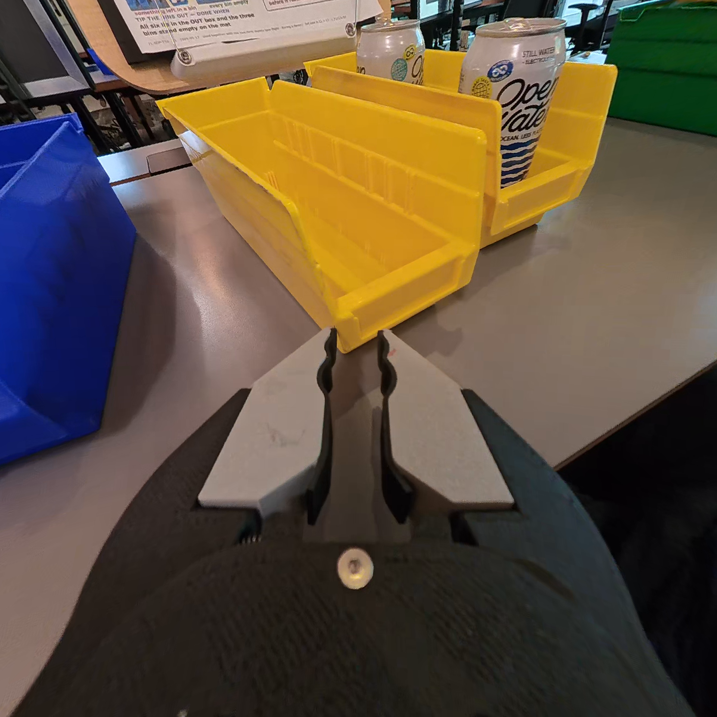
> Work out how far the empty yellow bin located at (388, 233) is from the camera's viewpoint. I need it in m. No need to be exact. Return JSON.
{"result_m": 0.22}
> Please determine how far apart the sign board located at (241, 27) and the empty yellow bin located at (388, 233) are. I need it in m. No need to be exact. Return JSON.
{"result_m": 0.32}
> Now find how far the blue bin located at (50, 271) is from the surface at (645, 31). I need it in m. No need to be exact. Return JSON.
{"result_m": 0.65}
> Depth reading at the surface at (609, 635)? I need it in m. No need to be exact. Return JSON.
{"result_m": 0.05}
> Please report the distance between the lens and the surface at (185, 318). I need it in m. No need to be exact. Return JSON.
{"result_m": 0.24}
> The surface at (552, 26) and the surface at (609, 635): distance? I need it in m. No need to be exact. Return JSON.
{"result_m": 0.29}
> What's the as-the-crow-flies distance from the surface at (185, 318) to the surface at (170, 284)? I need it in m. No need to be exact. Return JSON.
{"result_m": 0.06}
